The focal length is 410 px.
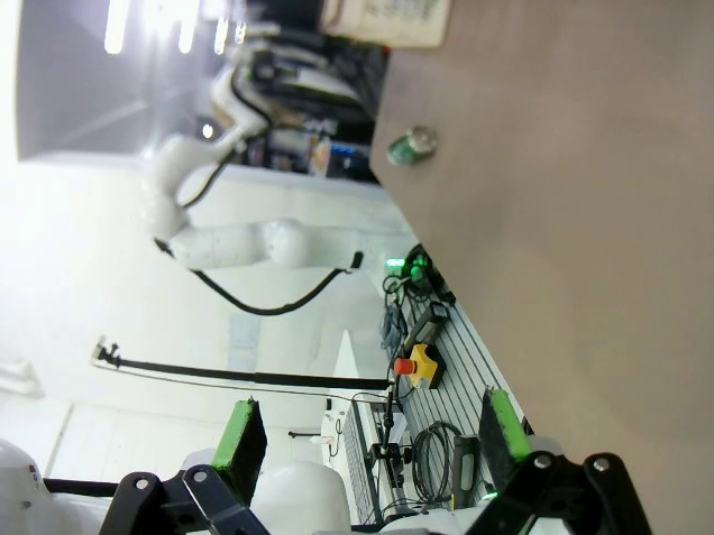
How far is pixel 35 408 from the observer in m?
2.060

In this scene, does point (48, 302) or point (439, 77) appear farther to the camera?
point (48, 302)

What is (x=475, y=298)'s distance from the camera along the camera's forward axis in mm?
507

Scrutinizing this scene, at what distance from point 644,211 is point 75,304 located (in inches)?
95.60

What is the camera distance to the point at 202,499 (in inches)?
3.37

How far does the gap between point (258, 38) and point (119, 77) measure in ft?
2.508

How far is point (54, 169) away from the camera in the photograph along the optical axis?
154.8 centimetres

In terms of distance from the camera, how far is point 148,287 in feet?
6.345

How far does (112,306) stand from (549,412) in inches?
86.77

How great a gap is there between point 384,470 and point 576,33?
920 millimetres

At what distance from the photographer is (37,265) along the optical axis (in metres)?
1.735

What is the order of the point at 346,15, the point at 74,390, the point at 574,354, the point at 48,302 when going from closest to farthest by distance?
1. the point at 574,354
2. the point at 346,15
3. the point at 48,302
4. the point at 74,390

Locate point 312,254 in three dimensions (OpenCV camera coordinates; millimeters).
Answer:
(-114, -35, 1046)

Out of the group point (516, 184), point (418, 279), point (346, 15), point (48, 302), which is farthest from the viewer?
point (48, 302)

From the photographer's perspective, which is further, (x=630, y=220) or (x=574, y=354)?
(x=574, y=354)

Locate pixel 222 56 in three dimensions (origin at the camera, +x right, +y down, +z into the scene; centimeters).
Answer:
(-65.8, -103.8, 175.4)

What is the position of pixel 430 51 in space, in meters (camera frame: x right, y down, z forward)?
(0.149, -0.445, 0.750)

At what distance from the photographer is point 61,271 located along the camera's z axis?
178.5cm

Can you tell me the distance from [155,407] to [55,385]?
73.8 centimetres

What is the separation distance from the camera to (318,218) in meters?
2.079

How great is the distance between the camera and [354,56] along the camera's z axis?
1816mm

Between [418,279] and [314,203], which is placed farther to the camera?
[314,203]

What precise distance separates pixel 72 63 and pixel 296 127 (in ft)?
4.349
